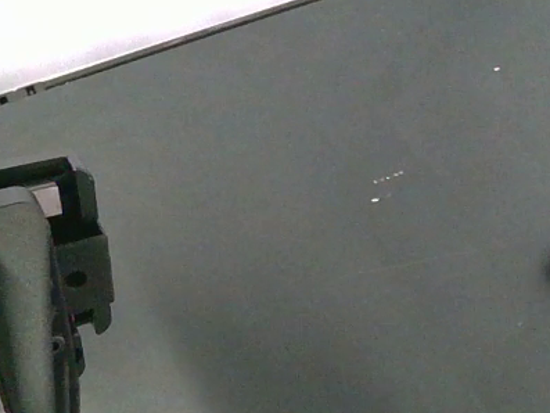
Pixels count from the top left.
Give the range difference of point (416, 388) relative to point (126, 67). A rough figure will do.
-21 centimetres
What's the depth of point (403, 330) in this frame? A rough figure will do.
45 centimetres
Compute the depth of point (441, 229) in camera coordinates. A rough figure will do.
51 centimetres
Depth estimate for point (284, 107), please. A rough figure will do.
59 centimetres
